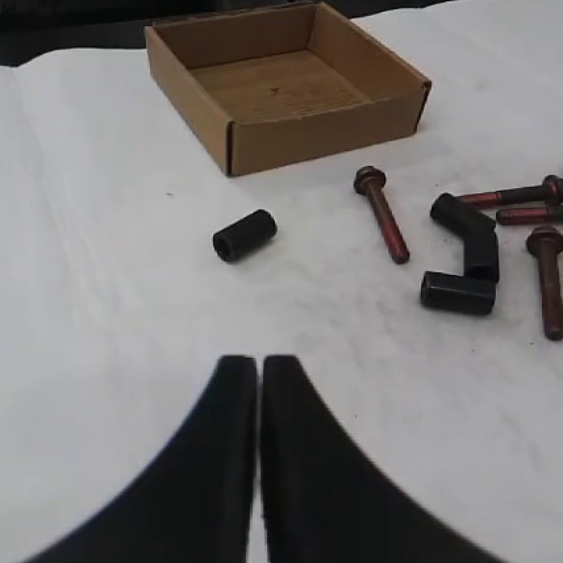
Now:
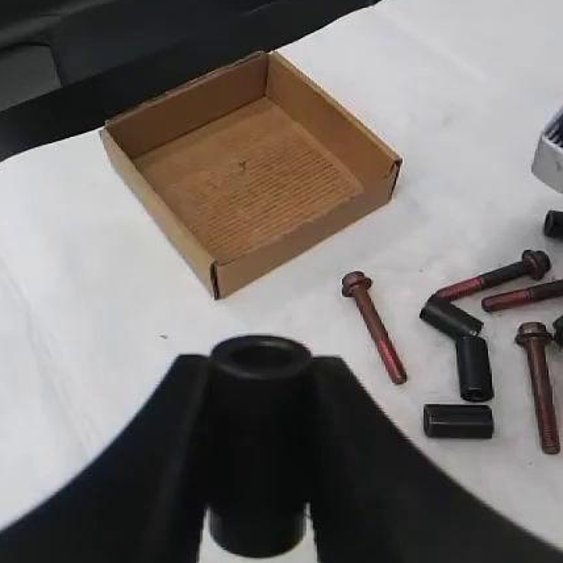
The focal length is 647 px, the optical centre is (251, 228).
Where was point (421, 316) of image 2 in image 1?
[431, 213]
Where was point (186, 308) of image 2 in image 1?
[196, 178]
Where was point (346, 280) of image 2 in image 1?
[360, 172]
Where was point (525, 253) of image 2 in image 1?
[546, 178]
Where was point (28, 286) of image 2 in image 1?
[47, 140]
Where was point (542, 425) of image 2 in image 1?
[547, 311]
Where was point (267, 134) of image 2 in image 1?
[303, 73]
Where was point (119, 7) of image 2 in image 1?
hidden
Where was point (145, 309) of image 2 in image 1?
[156, 173]
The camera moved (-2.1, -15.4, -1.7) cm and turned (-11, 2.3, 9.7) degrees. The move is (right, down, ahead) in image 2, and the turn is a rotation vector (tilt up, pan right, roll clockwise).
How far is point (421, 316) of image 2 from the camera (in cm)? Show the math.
Same point in image 1: (431, 213)
Lens distortion: small
Without the rotation = (431, 213) rotated by (11, -2.3, -9.7) degrees = (392, 59)
Shift in y = 59 - 316 = -257 px
Pixels from centre = 59 - 228 = -169 px
Depth = (focal length * move down - pixels from centre * move ahead) / shift = (647 * (-15.4) - (-169) * (-1.7)) / (-257) = (-9963.8 - 287.3) / (-257) = -10251.1 / (-257) = 39.9 cm
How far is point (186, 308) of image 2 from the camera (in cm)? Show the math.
Same point in image 1: (196, 178)
Lens distortion: small
Without the rotation = (196, 178) rotated by (11, -2.3, -9.7) degrees = (149, 62)
Shift in y = 62 - 308 = -246 px
Pixels from centre = 62 - 228 = -166 px
Depth = (focal length * move down - pixels from centre * move ahead) / shift = (647 * (-15.4) - (-166) * (-1.7)) / (-246) = (-9963.8 - 282.2) / (-246) = -10246 / (-246) = 41.7 cm
